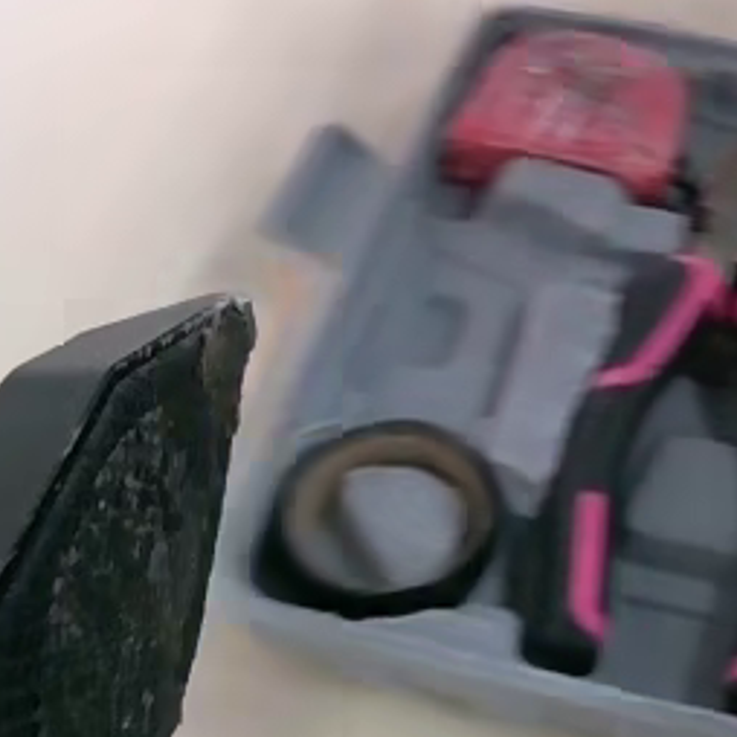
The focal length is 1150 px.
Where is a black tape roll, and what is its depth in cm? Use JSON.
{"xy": [407, 445], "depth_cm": 22.8}
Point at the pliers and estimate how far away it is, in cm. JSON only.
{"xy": [732, 285], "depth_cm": 26.2}
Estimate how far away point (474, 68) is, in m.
0.316
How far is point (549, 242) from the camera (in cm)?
27.5
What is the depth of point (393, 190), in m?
0.277
